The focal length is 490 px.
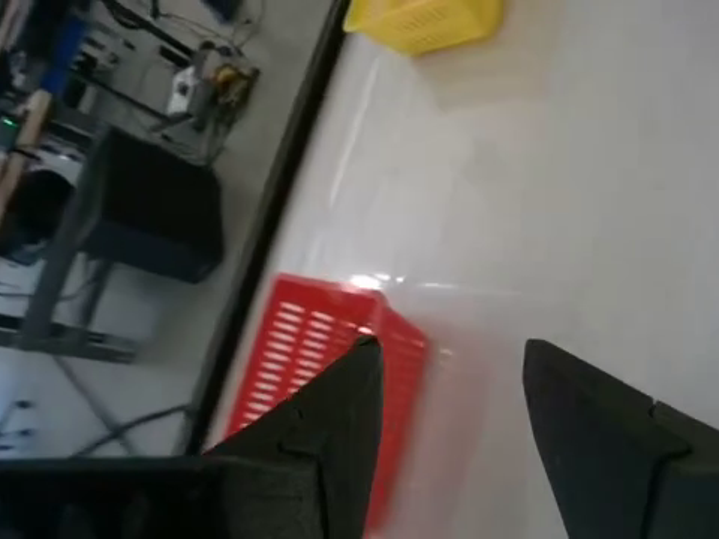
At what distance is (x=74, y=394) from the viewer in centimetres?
322.6

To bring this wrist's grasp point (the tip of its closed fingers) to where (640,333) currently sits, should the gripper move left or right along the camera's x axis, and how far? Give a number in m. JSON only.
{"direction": "right", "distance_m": 0.109}

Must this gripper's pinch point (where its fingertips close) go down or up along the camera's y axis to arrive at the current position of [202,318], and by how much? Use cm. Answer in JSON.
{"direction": "down", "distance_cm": 20.7}

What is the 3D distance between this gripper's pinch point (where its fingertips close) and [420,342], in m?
0.185

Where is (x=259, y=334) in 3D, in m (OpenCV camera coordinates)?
(-0.065, 0.043, 0.332)

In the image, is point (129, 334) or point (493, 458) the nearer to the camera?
point (493, 458)

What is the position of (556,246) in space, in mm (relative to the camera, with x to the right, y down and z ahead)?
(108, -13, 257)

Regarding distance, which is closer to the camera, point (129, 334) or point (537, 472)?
point (537, 472)

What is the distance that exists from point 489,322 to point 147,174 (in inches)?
103.09

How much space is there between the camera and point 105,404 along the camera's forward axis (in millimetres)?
2828

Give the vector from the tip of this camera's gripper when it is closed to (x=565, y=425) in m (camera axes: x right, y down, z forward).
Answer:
(0.013, 0.007, -0.028)

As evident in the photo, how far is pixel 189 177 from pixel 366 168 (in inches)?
101.73

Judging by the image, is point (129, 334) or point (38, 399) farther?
point (38, 399)

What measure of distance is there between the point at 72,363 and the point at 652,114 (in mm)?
3836

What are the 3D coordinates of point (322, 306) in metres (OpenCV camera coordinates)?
(-0.024, 0.025, 0.338)

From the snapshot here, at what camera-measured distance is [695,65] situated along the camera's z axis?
230 mm

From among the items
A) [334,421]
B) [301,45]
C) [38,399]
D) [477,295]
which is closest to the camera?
[334,421]

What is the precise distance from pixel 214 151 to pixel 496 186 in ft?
9.910

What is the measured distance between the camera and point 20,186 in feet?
9.514

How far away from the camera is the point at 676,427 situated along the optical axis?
61mm

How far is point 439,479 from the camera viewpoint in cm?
26.5

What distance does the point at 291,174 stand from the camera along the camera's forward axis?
19.21 inches

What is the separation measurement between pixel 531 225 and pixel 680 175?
8.0 centimetres

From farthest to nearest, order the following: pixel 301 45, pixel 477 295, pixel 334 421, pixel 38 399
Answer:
pixel 38 399, pixel 301 45, pixel 477 295, pixel 334 421

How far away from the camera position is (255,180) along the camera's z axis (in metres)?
2.571

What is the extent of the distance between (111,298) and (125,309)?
291 millimetres

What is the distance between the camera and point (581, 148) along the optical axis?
0.264m
